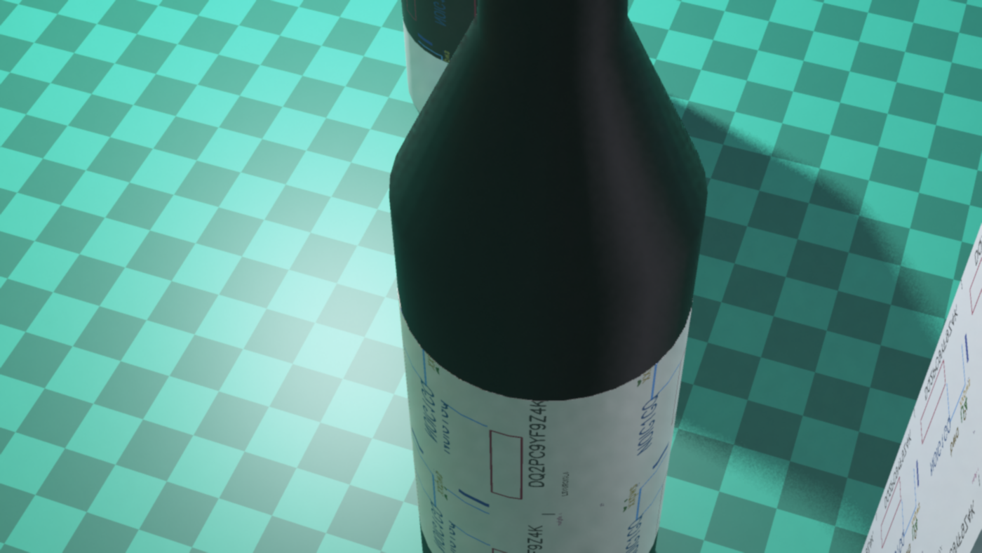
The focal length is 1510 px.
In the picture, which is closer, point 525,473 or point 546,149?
point 546,149

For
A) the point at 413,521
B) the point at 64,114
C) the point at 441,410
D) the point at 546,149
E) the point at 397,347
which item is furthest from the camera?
the point at 64,114

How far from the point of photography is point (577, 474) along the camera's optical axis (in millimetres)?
392

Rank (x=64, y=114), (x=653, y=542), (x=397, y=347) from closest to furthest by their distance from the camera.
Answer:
(x=653, y=542)
(x=397, y=347)
(x=64, y=114)

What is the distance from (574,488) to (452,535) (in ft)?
0.177

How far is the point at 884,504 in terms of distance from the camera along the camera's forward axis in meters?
0.417

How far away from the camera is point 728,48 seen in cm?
66.3

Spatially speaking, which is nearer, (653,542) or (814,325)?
(653,542)

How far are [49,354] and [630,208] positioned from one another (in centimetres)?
30.5

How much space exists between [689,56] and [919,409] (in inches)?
12.10

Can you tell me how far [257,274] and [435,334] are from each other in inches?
9.27

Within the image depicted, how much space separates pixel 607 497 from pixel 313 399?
0.171 m

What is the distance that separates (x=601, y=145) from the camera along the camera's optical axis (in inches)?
12.65

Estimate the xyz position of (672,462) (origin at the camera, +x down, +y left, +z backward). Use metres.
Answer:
(0.065, -0.064, -0.529)

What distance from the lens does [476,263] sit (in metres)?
0.336

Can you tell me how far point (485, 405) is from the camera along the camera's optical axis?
1.221 ft

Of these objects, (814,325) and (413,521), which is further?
(814,325)

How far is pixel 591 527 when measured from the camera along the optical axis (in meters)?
0.417

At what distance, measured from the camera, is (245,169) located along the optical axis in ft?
2.035

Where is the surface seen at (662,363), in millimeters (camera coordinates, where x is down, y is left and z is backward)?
(21, -43, -375)

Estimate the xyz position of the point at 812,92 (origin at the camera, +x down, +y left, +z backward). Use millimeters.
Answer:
(-78, -137, -645)

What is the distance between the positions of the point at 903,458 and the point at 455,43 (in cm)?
26.8

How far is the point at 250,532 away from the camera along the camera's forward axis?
51.4 centimetres
